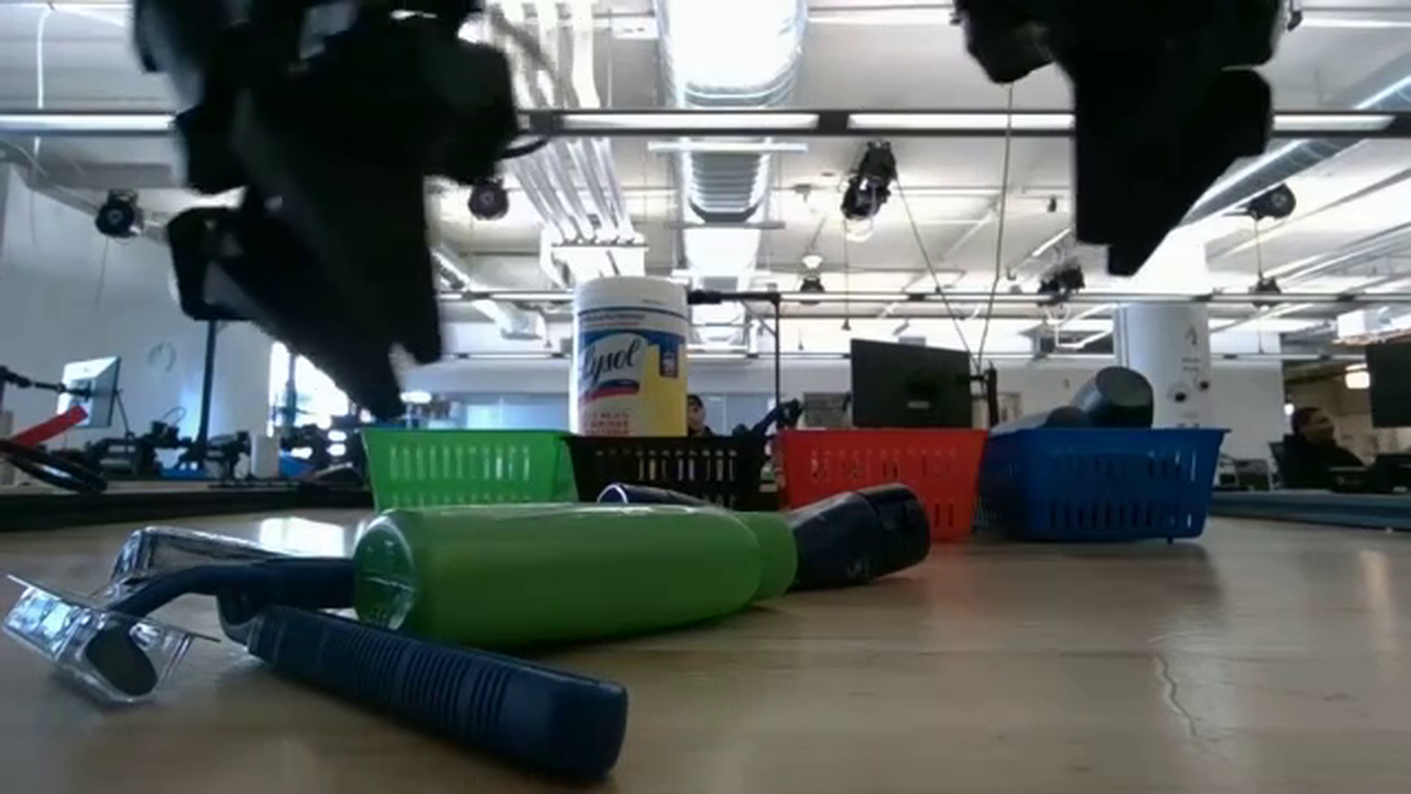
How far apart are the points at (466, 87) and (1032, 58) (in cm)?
24.9
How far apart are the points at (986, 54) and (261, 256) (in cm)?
30.7
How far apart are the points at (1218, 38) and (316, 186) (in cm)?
27.1
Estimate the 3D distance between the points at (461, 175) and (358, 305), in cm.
7.8
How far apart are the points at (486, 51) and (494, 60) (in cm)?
0.4
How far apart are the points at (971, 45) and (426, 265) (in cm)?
25.2
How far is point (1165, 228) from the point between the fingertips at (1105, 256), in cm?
3.5
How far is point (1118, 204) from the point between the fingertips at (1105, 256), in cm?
3.5
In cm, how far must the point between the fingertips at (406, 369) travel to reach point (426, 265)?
3.6
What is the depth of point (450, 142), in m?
0.28
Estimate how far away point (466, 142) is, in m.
0.28
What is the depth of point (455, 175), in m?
0.29
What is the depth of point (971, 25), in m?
0.31
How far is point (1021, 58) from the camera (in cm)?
32.8
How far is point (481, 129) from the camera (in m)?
0.28
